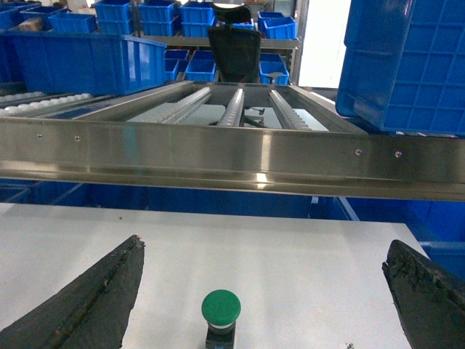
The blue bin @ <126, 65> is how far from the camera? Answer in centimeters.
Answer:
Maybe 90.1 centimeters.
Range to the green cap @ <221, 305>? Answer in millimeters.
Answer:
It's about 273 millimeters away.
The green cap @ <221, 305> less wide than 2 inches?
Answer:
yep
